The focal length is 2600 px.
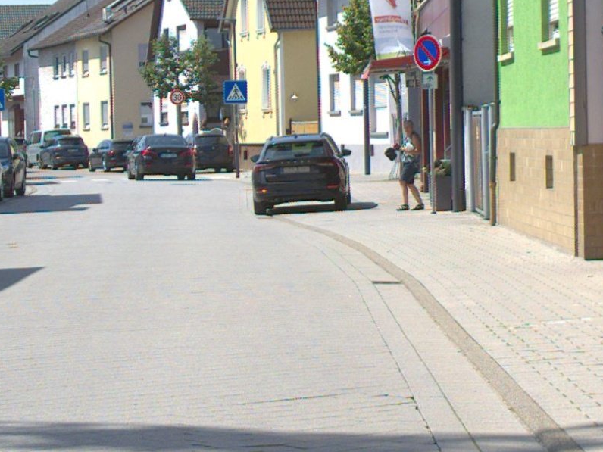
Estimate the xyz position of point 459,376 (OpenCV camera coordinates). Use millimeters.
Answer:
(968, 918, 15951)

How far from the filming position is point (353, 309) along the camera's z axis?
72.5 ft

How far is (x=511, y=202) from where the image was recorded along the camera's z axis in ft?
131

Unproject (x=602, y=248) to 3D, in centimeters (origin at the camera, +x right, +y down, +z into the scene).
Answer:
(329, 24, 2850)

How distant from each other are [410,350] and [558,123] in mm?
15427

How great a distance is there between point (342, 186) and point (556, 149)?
15825mm

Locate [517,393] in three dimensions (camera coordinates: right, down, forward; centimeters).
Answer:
(123, 95, 1489)

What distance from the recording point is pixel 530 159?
3572 cm

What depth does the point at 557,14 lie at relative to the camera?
32485 mm

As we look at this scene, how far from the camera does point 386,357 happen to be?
56.7ft

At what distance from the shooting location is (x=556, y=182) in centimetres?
3253

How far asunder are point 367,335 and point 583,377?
388 centimetres

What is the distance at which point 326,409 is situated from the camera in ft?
46.4

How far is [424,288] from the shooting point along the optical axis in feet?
82.8

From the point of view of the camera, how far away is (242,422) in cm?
1336
